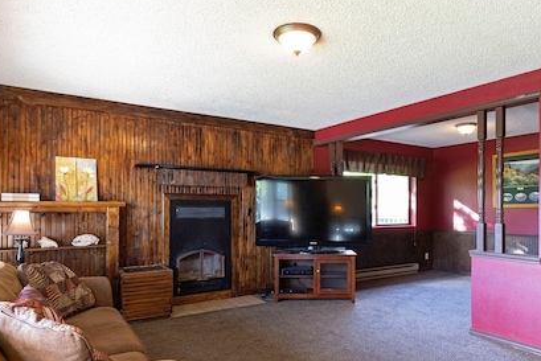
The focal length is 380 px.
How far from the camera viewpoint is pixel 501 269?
3.34 metres

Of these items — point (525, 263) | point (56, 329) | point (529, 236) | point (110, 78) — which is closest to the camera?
point (56, 329)

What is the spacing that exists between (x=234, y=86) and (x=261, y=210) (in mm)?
1881

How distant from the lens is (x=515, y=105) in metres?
3.43

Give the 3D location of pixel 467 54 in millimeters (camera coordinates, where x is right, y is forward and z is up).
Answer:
(1557, 2931, 984)

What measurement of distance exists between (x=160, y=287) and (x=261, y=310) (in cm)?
119

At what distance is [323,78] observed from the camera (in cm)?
362

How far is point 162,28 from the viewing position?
2694 millimetres

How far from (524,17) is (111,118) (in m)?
4.19

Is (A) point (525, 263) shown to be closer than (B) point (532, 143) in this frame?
Yes

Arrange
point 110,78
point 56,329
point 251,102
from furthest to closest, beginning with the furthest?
point 251,102 > point 110,78 > point 56,329

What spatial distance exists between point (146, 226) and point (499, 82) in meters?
4.16

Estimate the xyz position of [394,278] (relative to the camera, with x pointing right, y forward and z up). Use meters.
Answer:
(2.20, 6.46, -1.73)

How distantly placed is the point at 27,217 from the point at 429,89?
410cm

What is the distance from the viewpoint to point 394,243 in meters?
6.99

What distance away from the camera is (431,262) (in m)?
7.38

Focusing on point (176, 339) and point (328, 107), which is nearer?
point (176, 339)

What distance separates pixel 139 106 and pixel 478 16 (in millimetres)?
3753

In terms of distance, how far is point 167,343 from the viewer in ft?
11.4

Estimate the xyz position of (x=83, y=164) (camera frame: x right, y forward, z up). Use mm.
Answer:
(-2079, 4473, 166)

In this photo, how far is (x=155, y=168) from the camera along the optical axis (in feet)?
15.7

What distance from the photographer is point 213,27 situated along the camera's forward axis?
265cm

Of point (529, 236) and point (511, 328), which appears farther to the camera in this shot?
point (529, 236)
